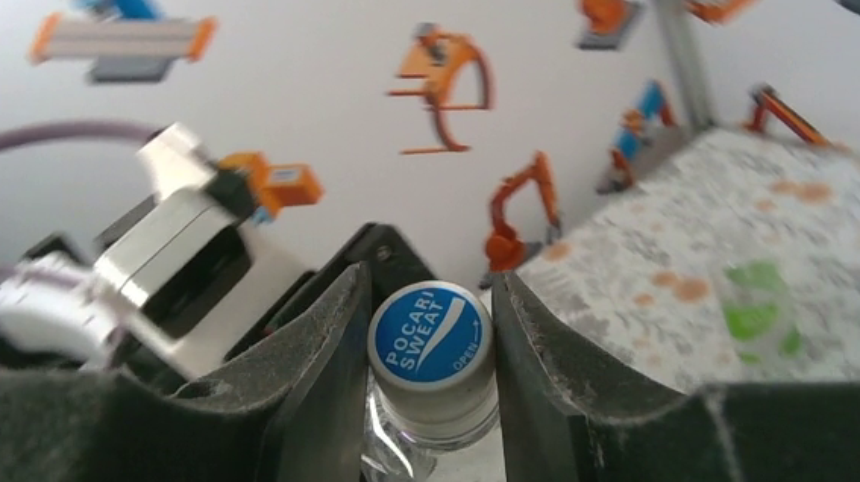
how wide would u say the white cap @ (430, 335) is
approx. 1.0 inches
